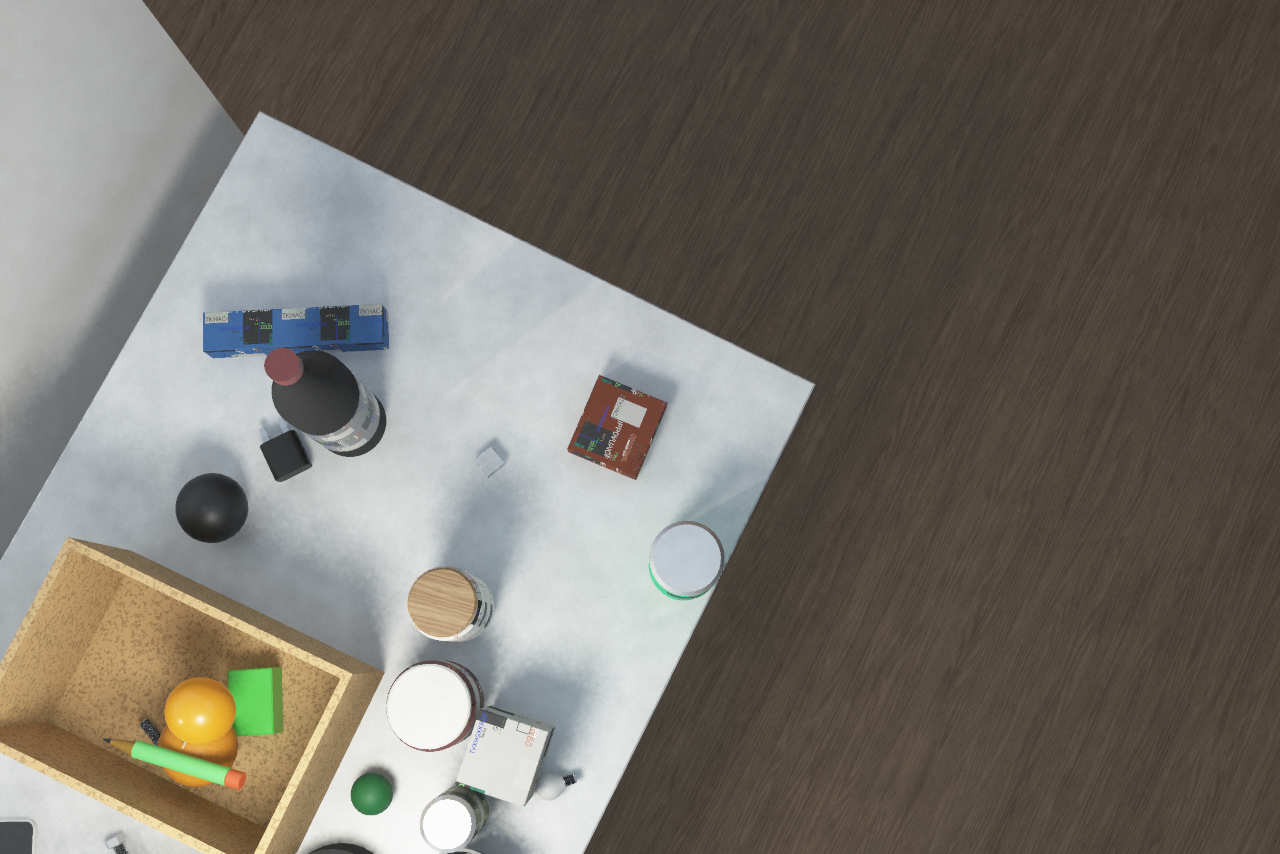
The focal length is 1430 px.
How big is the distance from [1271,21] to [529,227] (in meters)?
1.210

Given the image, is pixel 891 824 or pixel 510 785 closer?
pixel 510 785

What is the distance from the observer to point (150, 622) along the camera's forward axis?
4.899 ft

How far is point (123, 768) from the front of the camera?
4.689 feet

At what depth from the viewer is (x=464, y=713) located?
1.382 metres

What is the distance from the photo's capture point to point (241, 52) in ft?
7.337

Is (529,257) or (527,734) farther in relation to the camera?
(529,257)

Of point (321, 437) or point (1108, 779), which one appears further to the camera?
point (1108, 779)

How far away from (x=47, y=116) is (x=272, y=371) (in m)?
0.380

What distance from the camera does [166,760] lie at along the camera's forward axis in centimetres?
135.0

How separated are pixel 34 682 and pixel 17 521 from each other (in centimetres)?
37.7

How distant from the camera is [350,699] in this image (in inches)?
53.80

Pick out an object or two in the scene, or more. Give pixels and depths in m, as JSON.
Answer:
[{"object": "jar", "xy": [450, 604], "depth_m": 1.358}, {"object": "ball", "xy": [211, 508], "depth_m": 1.444}]

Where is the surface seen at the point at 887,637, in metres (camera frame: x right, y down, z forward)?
(0.362, 0.308, 2.091)

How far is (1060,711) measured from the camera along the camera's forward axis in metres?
2.074

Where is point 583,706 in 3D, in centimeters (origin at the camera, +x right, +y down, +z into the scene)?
(-5.9, 29.0, 148.3)

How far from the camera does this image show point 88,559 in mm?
1389

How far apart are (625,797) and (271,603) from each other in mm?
750
